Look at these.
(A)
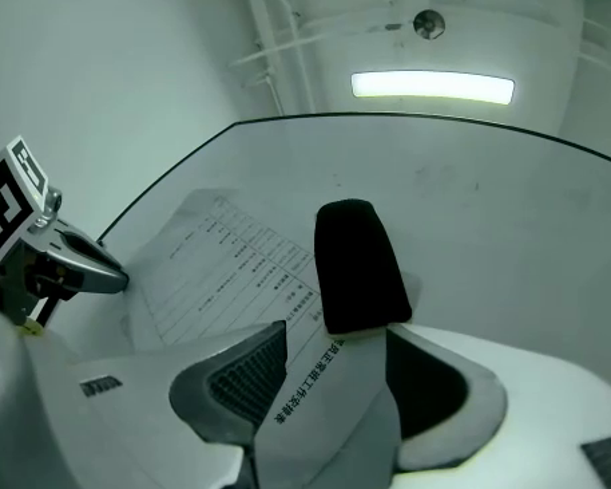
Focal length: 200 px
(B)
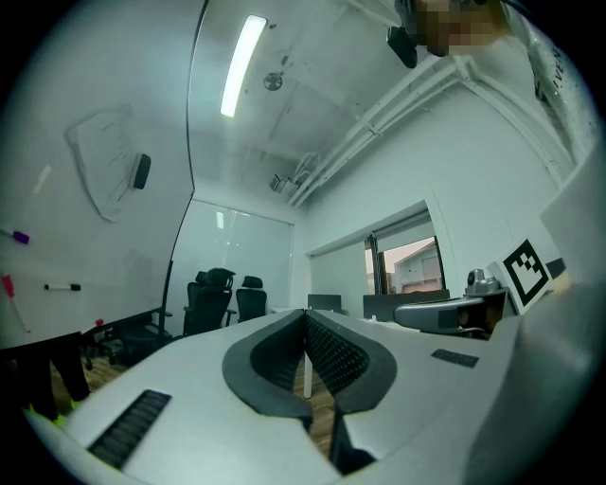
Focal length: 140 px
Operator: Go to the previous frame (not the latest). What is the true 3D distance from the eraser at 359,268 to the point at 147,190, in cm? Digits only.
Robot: 50.8
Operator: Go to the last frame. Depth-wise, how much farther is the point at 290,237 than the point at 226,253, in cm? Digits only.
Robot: 68.7
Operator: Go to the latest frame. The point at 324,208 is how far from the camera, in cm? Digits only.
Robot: 267.1
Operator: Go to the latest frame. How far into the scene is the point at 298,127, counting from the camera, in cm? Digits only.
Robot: 217.6
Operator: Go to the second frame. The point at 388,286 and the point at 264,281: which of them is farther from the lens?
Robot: point at 264,281
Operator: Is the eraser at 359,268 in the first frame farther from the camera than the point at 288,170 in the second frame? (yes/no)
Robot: no
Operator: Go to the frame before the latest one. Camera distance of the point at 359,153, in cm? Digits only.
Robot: 27.6
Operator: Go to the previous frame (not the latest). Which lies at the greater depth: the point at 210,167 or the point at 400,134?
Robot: point at 210,167
